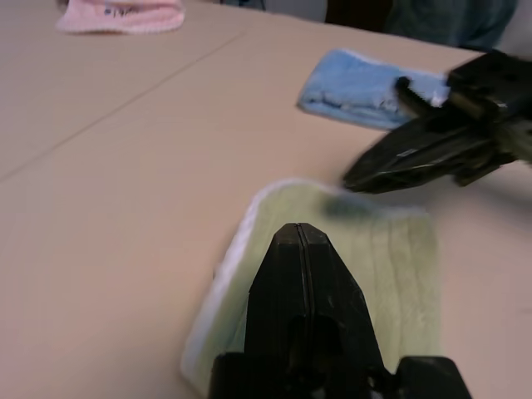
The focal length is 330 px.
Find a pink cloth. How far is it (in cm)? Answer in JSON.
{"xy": [86, 16], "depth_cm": 57.2}
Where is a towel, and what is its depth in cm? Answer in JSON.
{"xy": [385, 245], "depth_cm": 24.0}
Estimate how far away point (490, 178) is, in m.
0.320
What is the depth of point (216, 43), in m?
0.541
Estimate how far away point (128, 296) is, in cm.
21.6
